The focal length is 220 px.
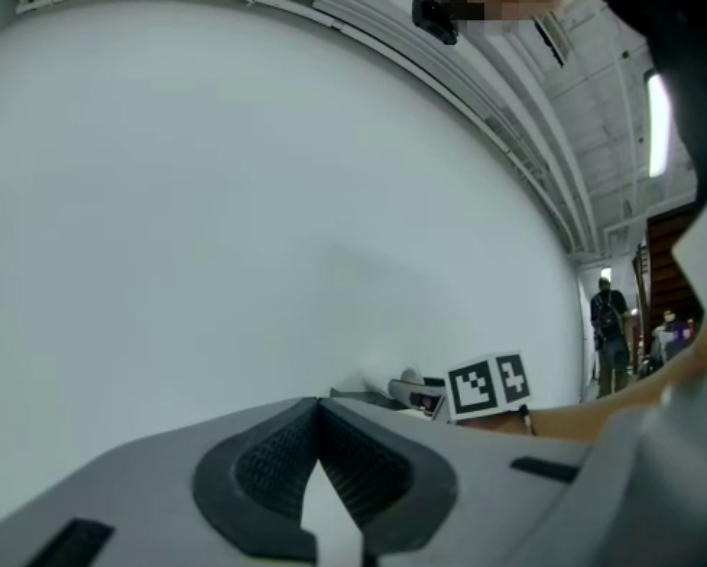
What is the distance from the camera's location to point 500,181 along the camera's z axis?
1.262 meters

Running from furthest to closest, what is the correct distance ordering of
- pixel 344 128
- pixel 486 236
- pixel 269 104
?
1. pixel 486 236
2. pixel 344 128
3. pixel 269 104

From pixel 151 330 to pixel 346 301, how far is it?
14.01 inches

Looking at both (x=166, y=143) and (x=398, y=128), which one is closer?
(x=166, y=143)

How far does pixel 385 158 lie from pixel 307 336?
1.862 ft

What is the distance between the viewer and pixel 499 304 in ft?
2.760

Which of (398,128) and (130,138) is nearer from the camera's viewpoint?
(130,138)

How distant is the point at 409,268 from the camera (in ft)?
1.866

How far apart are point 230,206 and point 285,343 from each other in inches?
10.79

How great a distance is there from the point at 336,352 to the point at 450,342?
372 mm

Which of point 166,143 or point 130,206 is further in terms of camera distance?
point 166,143

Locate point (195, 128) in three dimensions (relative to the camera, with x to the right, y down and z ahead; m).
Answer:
(-0.322, -0.342, 0.332)

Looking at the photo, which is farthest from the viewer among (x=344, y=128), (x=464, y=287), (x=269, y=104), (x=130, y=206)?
(x=464, y=287)

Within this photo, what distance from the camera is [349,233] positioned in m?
0.484

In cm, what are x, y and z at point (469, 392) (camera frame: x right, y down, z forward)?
(14.4, 13.0, 24.1)

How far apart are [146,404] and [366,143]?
798mm

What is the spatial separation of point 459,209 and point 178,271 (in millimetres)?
903

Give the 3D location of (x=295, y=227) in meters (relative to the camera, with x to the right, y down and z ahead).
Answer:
(-0.113, -0.112, 0.415)

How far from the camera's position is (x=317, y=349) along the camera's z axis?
38.8 cm

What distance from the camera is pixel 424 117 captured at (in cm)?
87.7

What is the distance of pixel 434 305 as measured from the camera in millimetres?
594

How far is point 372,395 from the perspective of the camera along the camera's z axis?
386 millimetres

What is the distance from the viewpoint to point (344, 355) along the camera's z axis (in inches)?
16.41
